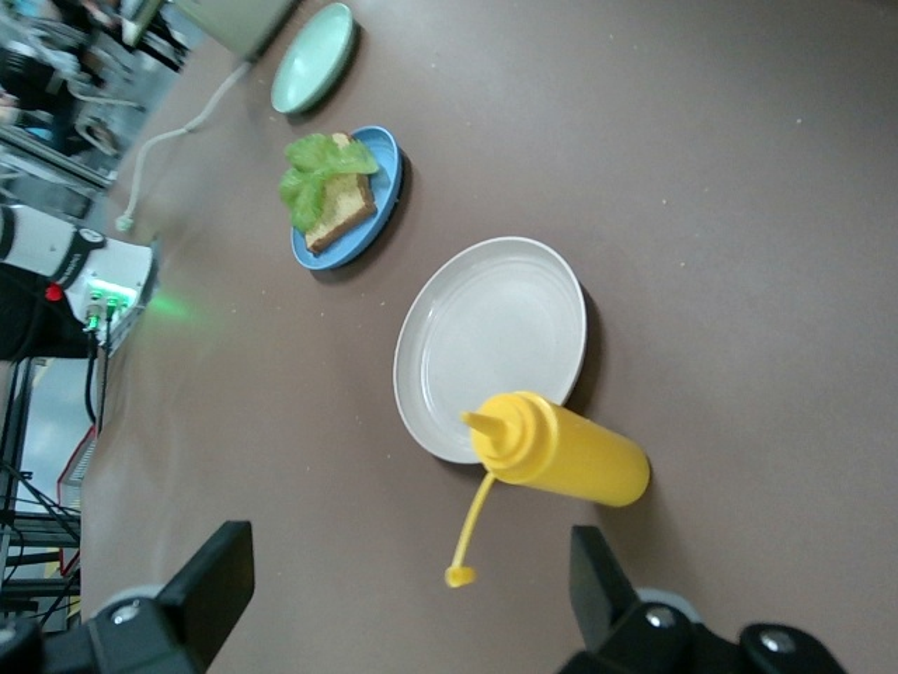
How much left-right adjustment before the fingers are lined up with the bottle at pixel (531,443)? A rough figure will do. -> right 5 cm
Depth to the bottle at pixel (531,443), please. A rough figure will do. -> 26 cm
